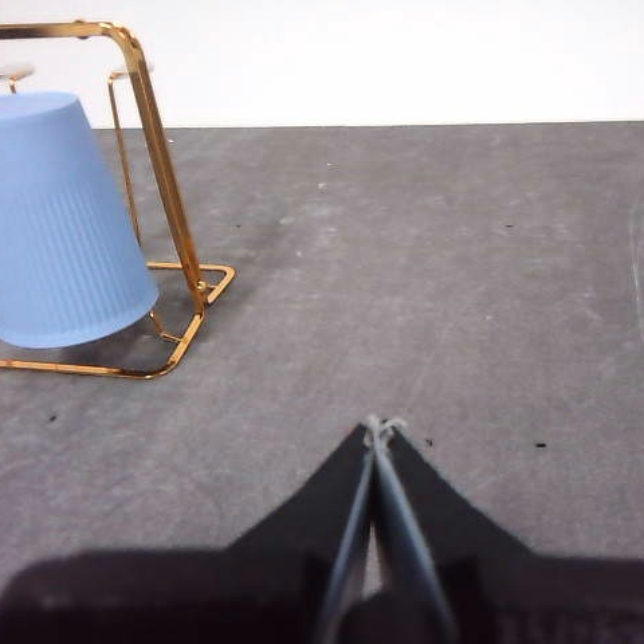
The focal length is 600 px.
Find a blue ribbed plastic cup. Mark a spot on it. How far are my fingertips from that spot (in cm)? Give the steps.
Where the fingertips would meet: at (385, 465), depth ≈ 12.3 cm
Blue ribbed plastic cup: at (67, 281), depth ≈ 28.7 cm
Forward = object depth - fingertip depth = 28.7 - 12.3 = 16.4 cm
Right of the fingertips ≈ -14.9 cm
Down from the fingertips ≈ -4.8 cm
Total distance = sqrt(forward^2 + right^2 + down^2) = sqrt(16.4^2 + (-14.9)^2 + (-4.8)^2) = 22.7 cm
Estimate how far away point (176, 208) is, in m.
0.355
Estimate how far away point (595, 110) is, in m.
0.710
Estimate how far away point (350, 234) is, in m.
0.489
